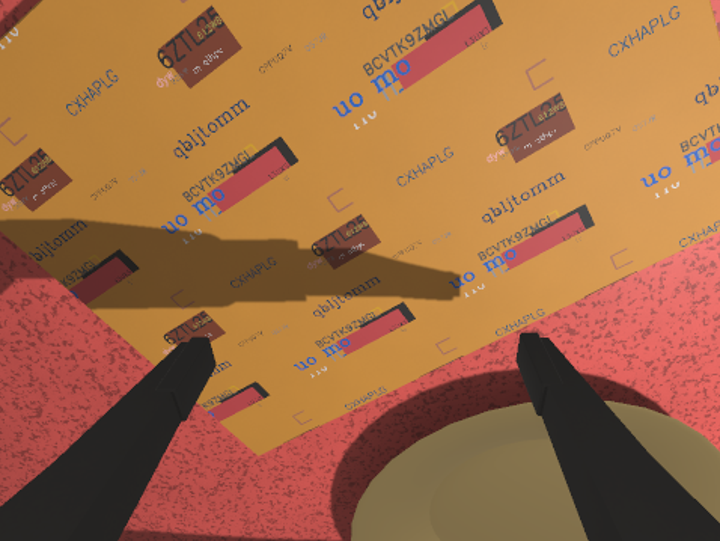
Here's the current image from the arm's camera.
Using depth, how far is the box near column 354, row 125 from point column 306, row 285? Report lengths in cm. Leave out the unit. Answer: 6.2
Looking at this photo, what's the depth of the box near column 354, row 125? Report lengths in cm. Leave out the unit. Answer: 12.3
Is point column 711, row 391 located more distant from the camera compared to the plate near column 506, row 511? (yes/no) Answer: No.
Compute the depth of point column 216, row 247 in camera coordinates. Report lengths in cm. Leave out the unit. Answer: 14.8
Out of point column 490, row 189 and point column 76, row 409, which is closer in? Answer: point column 490, row 189
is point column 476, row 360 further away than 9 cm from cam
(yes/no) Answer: Yes.
